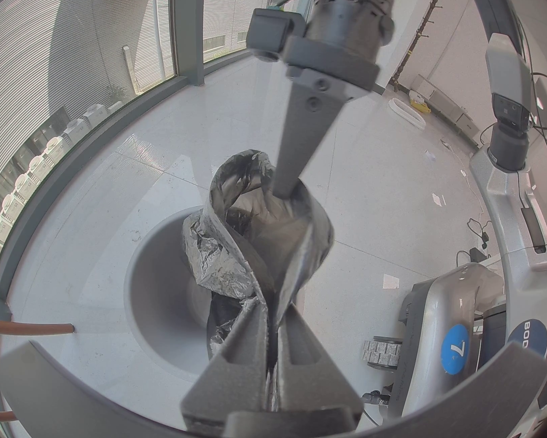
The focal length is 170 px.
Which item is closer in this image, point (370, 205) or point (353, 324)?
point (353, 324)

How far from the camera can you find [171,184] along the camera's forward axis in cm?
50.2

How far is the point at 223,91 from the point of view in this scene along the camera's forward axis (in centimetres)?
83.6

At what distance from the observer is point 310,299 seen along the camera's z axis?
44.2cm

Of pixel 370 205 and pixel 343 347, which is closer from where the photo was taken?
pixel 343 347

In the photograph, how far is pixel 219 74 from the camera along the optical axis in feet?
3.143

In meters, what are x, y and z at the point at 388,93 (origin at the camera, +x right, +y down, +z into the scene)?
(1.581, -1.670, 1.784)

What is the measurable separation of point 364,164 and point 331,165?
0.202 metres

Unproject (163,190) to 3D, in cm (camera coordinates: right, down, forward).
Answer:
(-34.7, -8.8, 48.8)

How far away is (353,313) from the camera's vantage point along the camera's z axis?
1.450 ft

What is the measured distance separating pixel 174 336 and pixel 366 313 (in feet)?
1.602

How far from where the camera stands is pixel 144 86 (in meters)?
0.617

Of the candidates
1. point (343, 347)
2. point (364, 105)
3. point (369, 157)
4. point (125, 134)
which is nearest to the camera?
point (343, 347)

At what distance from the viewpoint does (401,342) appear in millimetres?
300

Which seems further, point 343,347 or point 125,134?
point 125,134

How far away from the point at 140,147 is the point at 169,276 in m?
0.582

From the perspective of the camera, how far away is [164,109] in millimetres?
674

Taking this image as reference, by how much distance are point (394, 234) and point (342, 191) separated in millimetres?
265

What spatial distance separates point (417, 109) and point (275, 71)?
2438mm

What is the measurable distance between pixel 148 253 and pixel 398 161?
1179 mm

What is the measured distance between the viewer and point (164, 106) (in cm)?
68.5

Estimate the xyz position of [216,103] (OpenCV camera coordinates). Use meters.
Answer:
(-0.287, -0.587, 0.762)

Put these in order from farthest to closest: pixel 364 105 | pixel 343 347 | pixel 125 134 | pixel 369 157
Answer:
1. pixel 364 105
2. pixel 369 157
3. pixel 125 134
4. pixel 343 347
